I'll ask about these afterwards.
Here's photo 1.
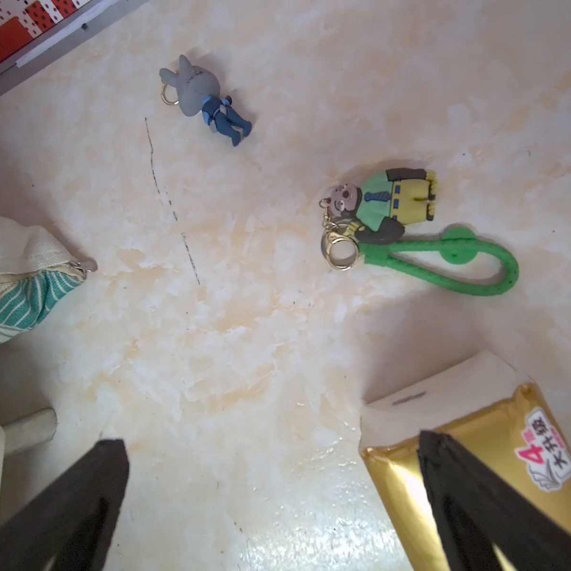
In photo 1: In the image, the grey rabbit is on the left.
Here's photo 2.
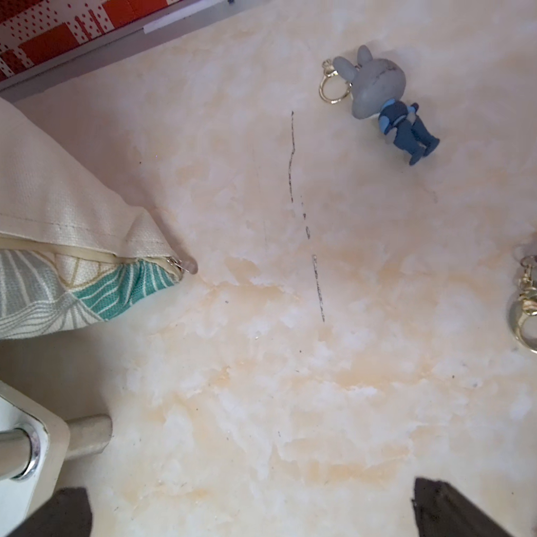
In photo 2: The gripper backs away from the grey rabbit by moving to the left.
